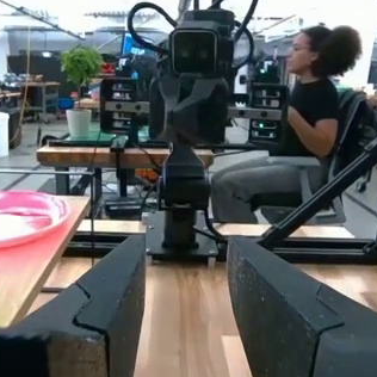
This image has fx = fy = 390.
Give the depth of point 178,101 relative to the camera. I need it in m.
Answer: 0.365 meters
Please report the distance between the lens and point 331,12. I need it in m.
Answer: 4.554 meters
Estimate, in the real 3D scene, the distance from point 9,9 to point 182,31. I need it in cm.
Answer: 534.0 centimeters
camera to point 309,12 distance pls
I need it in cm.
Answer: 457.4 centimeters
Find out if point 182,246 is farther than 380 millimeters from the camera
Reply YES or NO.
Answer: YES
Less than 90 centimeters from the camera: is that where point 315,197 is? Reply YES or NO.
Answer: YES
